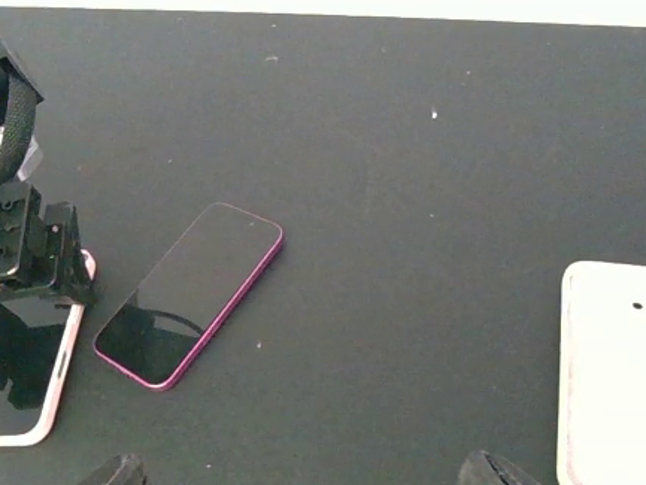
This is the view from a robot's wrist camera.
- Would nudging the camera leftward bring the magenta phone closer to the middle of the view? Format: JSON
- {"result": "yes"}
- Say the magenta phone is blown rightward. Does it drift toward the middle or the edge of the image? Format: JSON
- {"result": "the middle"}
